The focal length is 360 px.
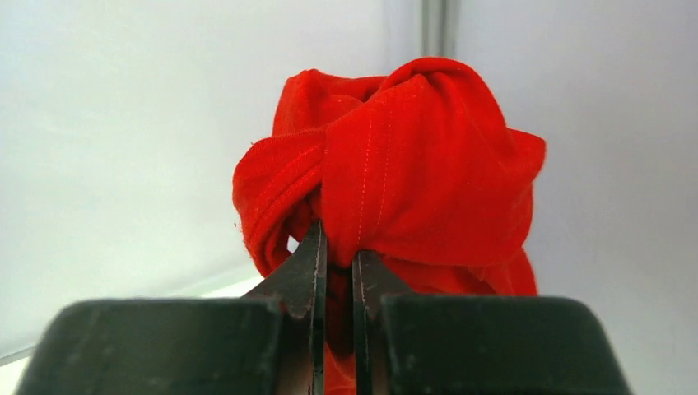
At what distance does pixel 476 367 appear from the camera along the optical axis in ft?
0.099

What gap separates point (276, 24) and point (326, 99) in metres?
0.260

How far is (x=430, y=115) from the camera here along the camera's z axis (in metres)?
0.119

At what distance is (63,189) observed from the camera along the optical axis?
431 millimetres

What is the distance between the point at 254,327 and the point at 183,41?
0.391 meters

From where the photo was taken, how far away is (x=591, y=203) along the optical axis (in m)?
0.291

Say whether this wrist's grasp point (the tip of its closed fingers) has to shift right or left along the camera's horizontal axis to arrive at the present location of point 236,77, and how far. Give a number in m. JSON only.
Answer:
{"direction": "left", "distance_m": 0.124}

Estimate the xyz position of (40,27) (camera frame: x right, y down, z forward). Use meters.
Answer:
(-0.273, -0.151, 0.311)

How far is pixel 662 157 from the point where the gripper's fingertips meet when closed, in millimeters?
214

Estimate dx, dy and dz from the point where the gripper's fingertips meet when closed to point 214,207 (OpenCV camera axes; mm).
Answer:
(-201, -4, 380)

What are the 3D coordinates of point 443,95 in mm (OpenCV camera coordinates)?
(33, -37, 128)

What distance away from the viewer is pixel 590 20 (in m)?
0.236

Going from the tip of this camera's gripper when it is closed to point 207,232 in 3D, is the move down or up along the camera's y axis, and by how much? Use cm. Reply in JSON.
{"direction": "down", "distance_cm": 3.6}

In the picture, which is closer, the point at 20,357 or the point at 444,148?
the point at 444,148

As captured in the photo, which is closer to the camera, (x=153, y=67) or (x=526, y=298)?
(x=526, y=298)

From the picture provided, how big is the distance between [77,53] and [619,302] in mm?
533

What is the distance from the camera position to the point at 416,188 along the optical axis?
0.116m

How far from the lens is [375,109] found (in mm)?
113

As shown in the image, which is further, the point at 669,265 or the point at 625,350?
the point at 625,350

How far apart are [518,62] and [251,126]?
304 mm

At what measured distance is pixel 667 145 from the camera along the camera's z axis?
0.704 ft

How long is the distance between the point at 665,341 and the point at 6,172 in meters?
0.649

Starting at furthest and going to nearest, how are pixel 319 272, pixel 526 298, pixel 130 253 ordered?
pixel 130 253, pixel 319 272, pixel 526 298

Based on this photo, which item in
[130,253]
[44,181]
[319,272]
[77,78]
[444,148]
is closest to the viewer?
[319,272]

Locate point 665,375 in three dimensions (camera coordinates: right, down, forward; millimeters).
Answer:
(245, 138, 276)

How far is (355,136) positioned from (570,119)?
247mm

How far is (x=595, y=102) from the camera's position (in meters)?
0.254
